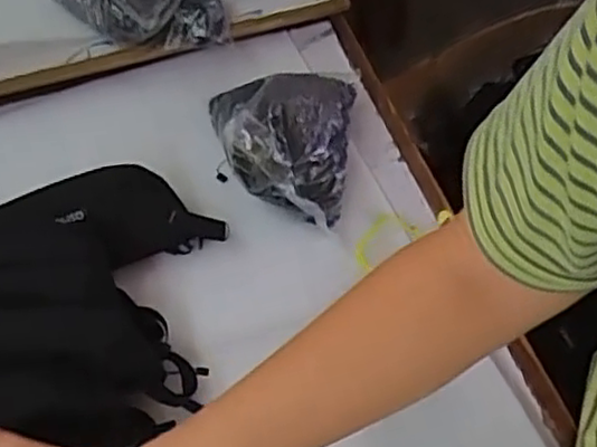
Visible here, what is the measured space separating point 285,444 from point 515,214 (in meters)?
0.173

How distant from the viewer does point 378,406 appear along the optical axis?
421 millimetres

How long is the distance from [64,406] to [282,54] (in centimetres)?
45.1

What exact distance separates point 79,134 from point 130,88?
0.238 feet

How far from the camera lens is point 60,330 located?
0.528 m

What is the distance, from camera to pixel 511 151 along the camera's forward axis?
348 millimetres

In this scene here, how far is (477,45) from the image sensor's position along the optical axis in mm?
1098

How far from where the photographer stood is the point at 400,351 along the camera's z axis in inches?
16.33

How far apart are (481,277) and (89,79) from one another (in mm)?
500

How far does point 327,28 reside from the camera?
0.824 metres

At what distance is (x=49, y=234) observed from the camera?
60.3cm

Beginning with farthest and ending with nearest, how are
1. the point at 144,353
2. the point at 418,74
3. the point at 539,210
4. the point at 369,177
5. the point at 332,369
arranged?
the point at 418,74, the point at 369,177, the point at 144,353, the point at 332,369, the point at 539,210

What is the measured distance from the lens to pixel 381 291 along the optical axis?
42.5 centimetres

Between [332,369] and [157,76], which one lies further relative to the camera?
[157,76]

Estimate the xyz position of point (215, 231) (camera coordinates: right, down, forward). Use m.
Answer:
(-0.073, 0.007, 0.668)

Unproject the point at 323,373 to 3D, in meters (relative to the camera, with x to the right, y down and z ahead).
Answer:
(0.013, 0.081, 0.414)

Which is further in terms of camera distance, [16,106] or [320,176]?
[16,106]

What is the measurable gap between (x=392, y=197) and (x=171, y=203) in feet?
0.656

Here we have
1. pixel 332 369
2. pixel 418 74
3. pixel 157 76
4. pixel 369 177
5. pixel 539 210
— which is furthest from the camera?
pixel 418 74

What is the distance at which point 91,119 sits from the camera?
0.788 meters

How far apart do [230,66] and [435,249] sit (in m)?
0.447

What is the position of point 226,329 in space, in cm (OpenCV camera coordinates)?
(-5.9, 8.6, 62.2)
